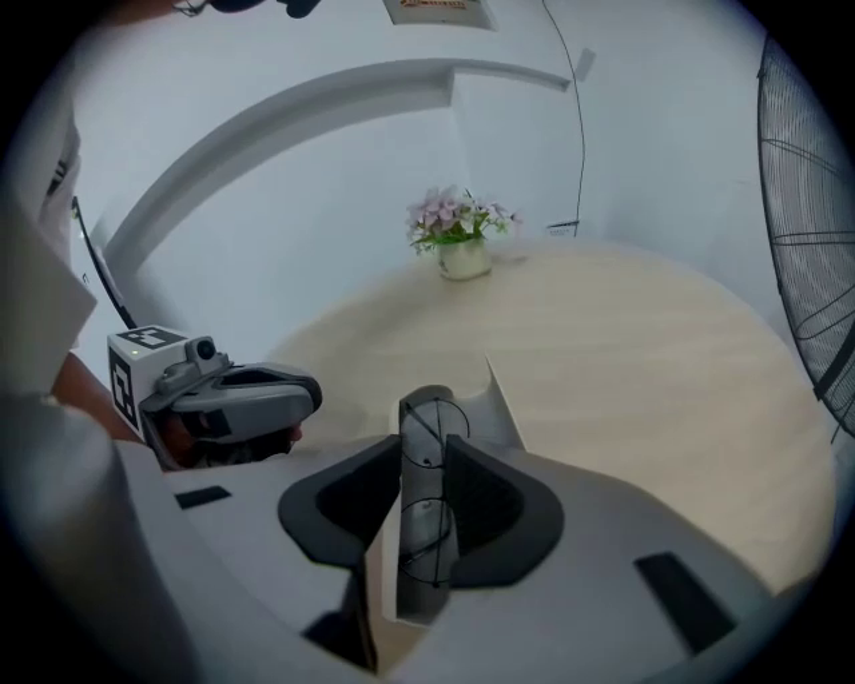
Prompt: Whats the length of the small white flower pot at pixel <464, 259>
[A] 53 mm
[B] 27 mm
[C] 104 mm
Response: C

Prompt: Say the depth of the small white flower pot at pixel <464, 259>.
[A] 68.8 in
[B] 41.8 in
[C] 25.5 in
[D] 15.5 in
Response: D

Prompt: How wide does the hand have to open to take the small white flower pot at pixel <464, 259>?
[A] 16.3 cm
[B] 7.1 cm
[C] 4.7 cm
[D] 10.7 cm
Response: B

